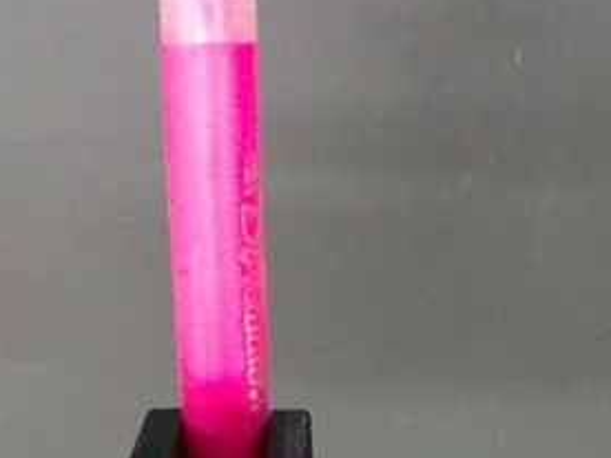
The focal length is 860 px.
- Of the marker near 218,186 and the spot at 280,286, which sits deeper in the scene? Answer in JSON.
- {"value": "spot at 280,286"}
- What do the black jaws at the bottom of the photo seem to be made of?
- They seem to be made of plastic or rubber.
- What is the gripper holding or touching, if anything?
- It seems to be holding a bright pink tube that looks like a marker or highlighter.
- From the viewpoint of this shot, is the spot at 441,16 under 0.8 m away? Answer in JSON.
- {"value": true}
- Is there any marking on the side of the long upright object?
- Yes, there is pale, blurry lettering running lengthwise along its right side.
